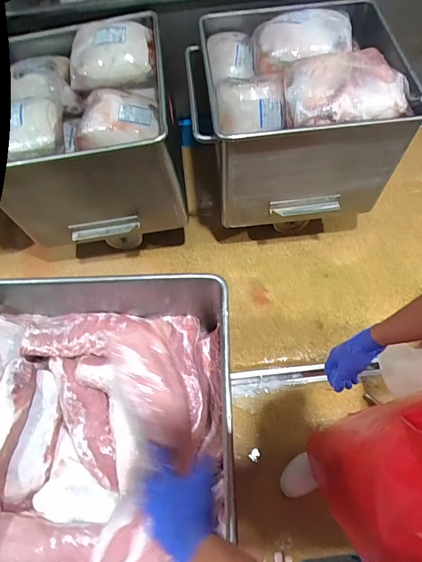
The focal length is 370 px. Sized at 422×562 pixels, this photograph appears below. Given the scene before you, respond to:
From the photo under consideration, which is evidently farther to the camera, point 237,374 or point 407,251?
point 407,251

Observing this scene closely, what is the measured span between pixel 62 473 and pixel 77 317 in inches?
14.87

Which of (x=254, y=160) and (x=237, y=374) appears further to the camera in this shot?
(x=237, y=374)

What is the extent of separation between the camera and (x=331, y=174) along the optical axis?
125.0 centimetres

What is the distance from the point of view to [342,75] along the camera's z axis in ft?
3.437

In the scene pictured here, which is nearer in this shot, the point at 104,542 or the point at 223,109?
the point at 104,542

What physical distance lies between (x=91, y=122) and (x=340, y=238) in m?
1.112

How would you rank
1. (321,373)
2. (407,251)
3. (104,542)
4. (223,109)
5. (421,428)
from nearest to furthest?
(421,428), (104,542), (223,109), (321,373), (407,251)

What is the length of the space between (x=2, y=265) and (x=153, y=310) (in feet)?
3.114

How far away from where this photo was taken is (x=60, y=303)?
1026 millimetres

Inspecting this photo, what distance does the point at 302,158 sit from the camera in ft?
3.828

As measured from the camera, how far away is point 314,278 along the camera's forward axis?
1569mm

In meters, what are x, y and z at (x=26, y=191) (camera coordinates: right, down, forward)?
(-0.608, -0.294, 1.218)

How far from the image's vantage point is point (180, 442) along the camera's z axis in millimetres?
566

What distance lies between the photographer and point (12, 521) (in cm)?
84.2

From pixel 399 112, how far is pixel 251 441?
113.5 cm

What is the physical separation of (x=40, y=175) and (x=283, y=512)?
53.06 inches

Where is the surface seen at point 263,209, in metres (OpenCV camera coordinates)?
(0.195, -0.262, 1.367)

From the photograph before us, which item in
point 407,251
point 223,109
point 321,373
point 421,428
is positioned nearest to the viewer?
point 421,428

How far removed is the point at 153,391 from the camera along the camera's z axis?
1.935ft

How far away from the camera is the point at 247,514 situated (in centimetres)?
120.9

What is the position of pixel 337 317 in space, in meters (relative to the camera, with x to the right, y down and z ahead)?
(0.507, 0.149, 1.490)

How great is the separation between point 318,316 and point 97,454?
0.966 metres
